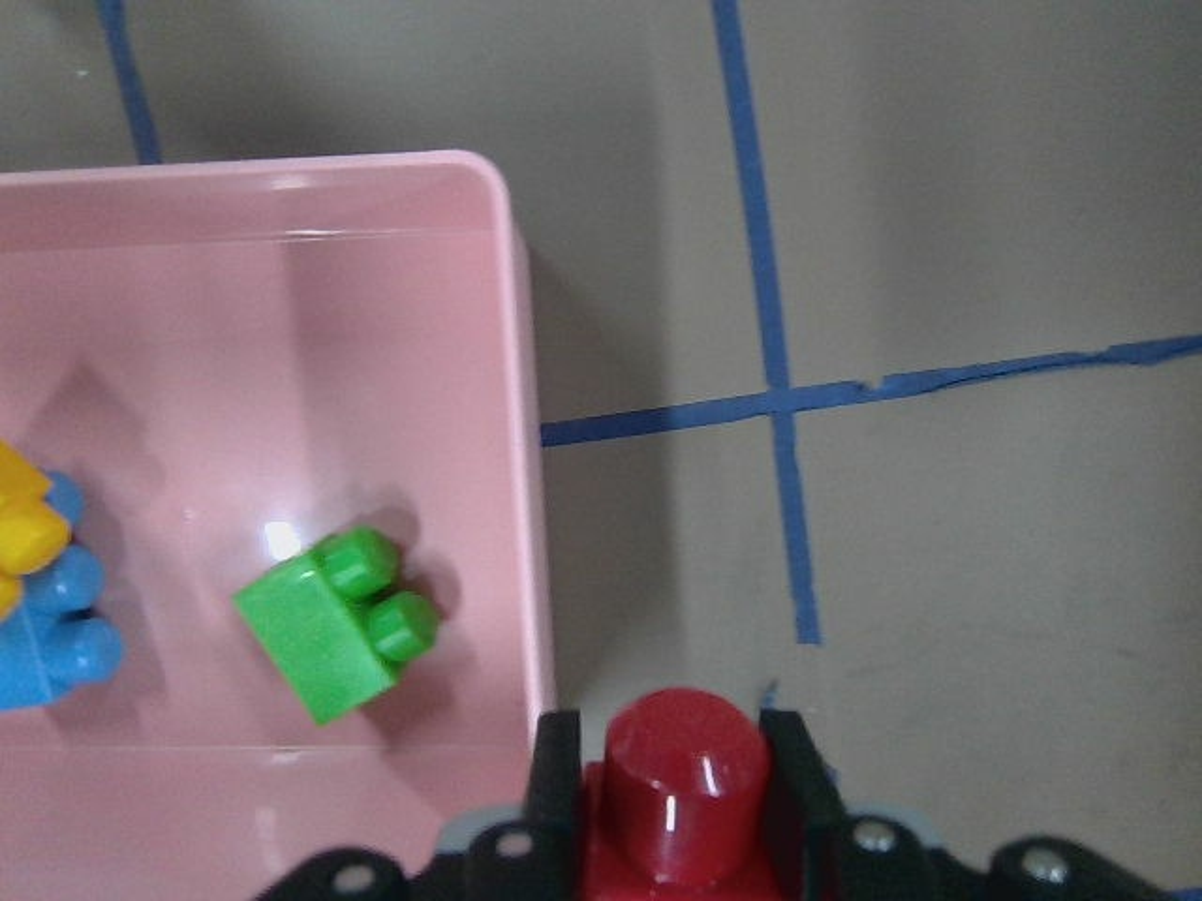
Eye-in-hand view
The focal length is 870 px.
Q1. Could a parallel gripper set to 2.5 centimeters close around the green block at (323,614)?
A1. No.

Q2. What depth would a depth sensor at the camera report for the green block at (323,614) (cm)?
A2. 32 centimeters.

